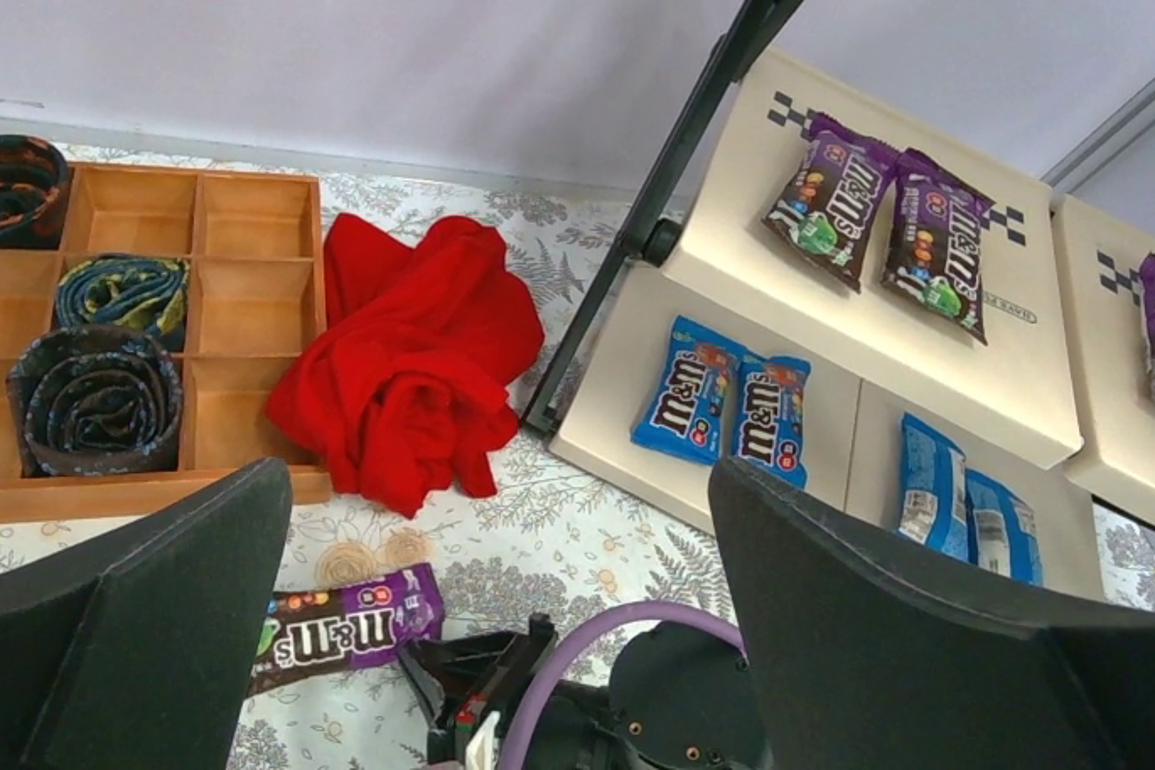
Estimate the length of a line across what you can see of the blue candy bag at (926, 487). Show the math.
True span ≈ 5.1 cm
Edges: (902, 487), (965, 487)
Apparent span = 965 - 902 = 63 px
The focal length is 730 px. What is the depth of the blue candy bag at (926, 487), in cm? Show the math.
Distance = focal length × true span / apparent span = 730 × 5.1 / 63 = 59.1 cm
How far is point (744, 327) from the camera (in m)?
0.629
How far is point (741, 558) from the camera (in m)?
0.131
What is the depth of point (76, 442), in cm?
42.7
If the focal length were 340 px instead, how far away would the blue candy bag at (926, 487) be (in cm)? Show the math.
Distance = focal length × true span / apparent span = 340 × 5.1 / 63 = 27.5 cm
